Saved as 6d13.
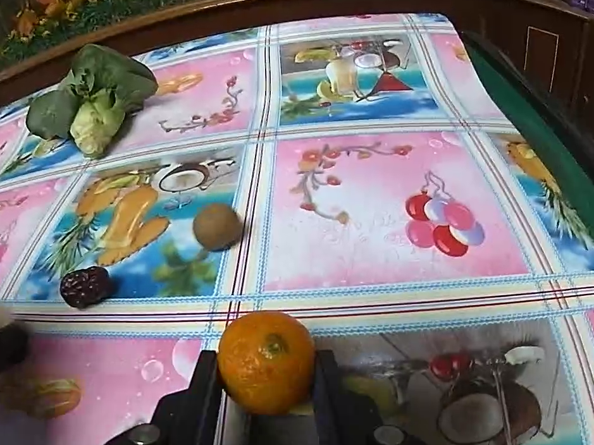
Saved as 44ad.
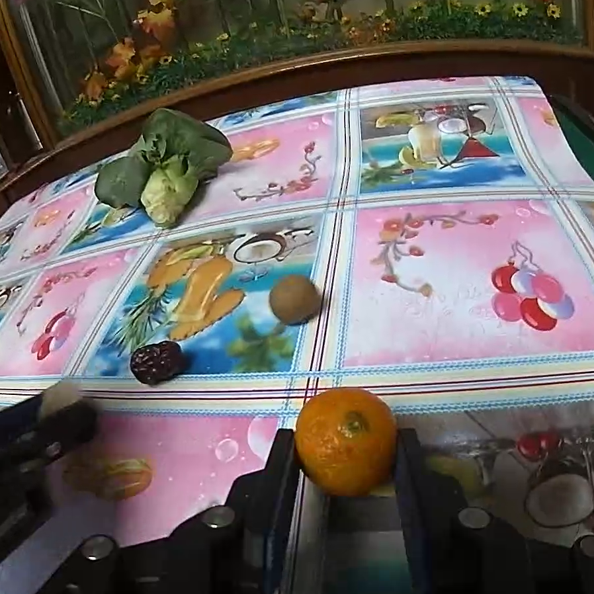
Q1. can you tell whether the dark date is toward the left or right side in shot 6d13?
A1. Left

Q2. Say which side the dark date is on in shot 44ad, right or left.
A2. Left

